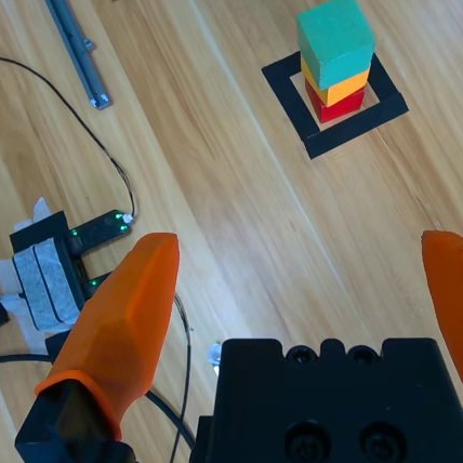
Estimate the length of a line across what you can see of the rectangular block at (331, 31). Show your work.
Real span ~ 5.3 cm
Edge pixels: (320, 5), (351, 75)
Apparent span = sqrt((351 - 320)**2 + (75 - 5)**2) = 77 px
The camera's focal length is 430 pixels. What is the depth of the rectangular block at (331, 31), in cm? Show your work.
Distance = focal length * real span / apparent span = 430 * 5.3 / 77 = 29.6 cm
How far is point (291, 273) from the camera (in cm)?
37.9
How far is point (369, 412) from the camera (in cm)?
6.9
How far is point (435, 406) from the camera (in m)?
0.070
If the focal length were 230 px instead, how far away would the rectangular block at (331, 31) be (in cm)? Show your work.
Distance = focal length * real span / apparent span = 230 * 5.3 / 77 = 15.8 cm
